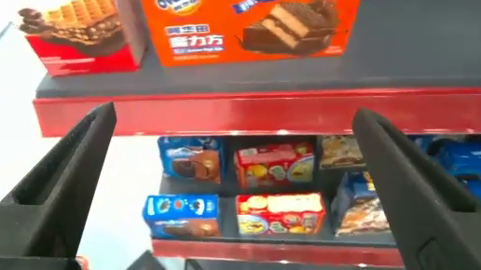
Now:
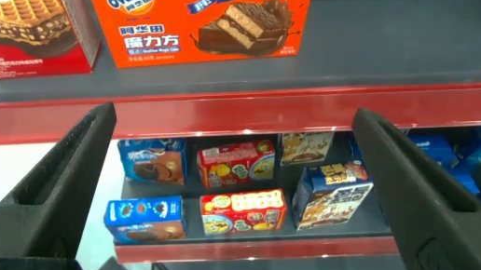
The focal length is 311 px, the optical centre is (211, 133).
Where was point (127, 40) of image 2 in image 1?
[172, 40]
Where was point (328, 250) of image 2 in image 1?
[367, 260]
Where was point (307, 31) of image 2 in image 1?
[354, 30]
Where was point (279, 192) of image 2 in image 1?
[317, 195]
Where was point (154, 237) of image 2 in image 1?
[189, 234]
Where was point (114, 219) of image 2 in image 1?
[152, 213]
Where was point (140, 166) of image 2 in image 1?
[178, 163]
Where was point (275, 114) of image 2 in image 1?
[314, 115]
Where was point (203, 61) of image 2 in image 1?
[246, 61]
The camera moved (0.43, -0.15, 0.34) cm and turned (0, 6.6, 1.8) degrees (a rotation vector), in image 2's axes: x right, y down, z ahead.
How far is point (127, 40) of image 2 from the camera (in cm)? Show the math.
Match in image 1: (172, 40)
Lens distortion: small
Without the rotation = (172, 40) rotated by (0, -6.6, -1.8) degrees = (132, 40)
Shift in x = 132 - 127 = 5 px, too small to triangulate
Depth ≈ 25.3 cm
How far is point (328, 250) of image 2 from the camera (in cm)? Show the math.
Match in image 1: (367, 260)
Lens distortion: small
Without the rotation = (367, 260) rotated by (0, -6.6, -1.8) degrees = (328, 250)
Shift in x = 328 - 328 = 0 px, too small to triangulate
Depth ≈ 59.2 cm
